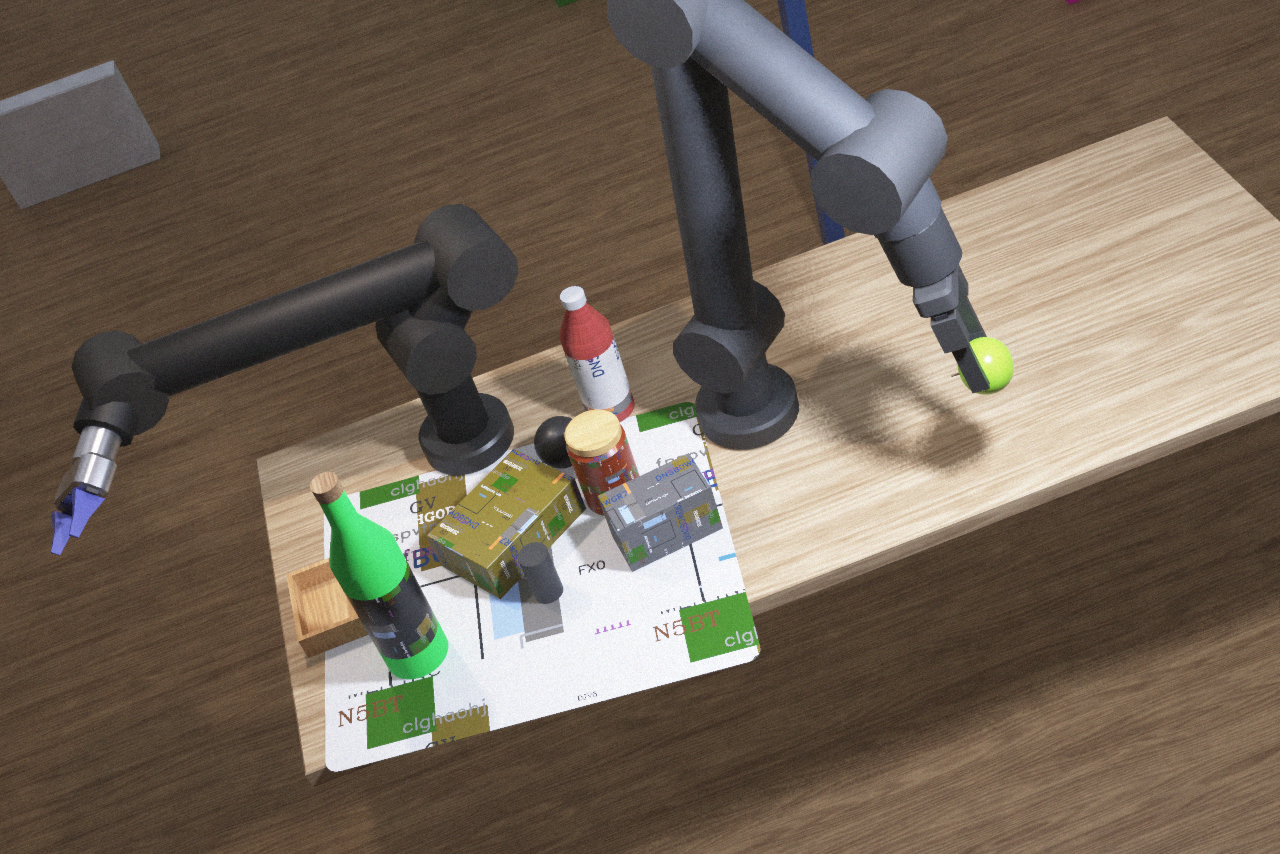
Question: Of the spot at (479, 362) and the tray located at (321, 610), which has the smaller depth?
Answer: The tray located at (321, 610) is the nearer one.

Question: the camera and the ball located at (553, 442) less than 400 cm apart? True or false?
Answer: True

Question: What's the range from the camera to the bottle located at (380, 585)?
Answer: I'd estimate 168 cm.

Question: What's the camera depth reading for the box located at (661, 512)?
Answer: 179 cm, roughly.

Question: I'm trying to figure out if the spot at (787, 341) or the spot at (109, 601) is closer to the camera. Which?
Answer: Closer: the spot at (787, 341)

